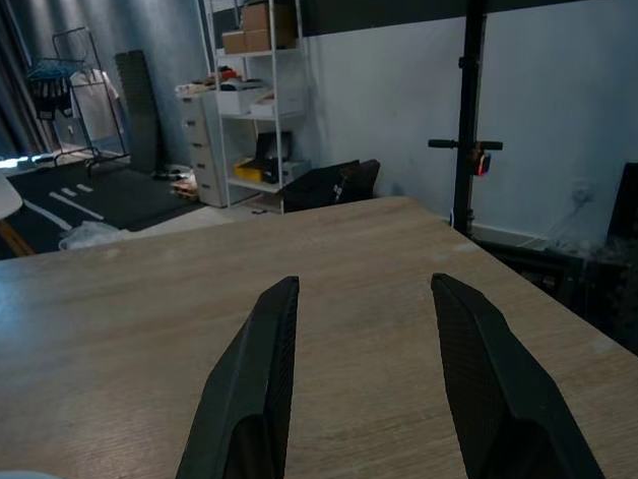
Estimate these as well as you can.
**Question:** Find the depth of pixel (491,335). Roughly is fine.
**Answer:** 8 cm

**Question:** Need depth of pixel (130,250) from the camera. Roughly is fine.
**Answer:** 55 cm

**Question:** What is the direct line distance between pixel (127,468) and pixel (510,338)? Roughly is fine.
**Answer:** 26 cm

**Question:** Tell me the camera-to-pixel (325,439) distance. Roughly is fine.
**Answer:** 26 cm

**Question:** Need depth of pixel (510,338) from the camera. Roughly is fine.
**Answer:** 8 cm

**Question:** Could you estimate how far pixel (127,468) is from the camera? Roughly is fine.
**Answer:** 25 cm

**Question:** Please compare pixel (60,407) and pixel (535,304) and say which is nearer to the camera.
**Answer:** pixel (60,407)

